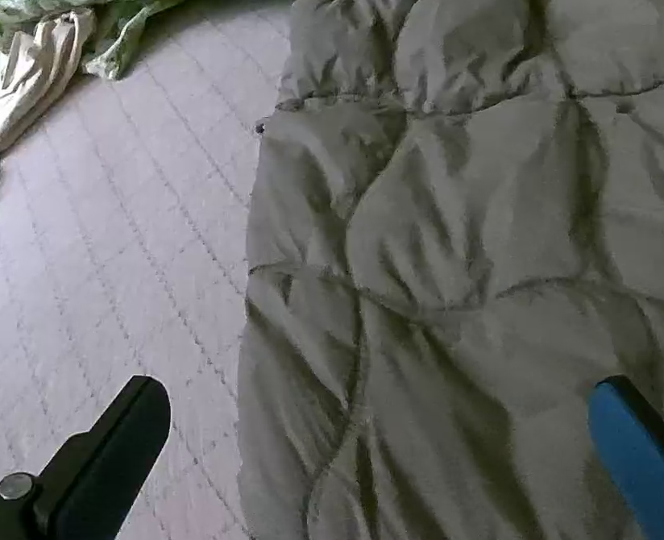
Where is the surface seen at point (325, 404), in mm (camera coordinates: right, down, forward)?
(-3, 46, 164)

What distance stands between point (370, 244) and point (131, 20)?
1.145 feet

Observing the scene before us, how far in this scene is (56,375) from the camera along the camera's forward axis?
268mm

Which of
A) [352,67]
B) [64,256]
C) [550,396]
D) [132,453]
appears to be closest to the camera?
[132,453]

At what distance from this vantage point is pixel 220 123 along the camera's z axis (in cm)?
34.3

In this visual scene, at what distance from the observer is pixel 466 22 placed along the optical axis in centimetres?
18.8

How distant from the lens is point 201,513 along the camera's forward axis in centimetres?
22.5

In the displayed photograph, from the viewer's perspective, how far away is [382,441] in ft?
0.52

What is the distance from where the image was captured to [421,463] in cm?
15.0

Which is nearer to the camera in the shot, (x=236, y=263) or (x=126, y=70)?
(x=236, y=263)

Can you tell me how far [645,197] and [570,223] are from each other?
31 millimetres

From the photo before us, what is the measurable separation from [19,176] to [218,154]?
7.29 inches

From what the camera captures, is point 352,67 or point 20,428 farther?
point 20,428

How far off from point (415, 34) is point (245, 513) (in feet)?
0.67

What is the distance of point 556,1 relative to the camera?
185 mm

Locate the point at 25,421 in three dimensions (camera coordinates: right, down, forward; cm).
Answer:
(-19.2, 9.7, 25.5)

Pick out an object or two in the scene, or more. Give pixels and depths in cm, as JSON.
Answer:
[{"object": "bed", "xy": [56, 297], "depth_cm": 29.4}, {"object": "padded jacket", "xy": [579, 264], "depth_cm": 14.7}]

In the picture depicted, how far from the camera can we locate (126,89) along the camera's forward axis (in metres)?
0.37
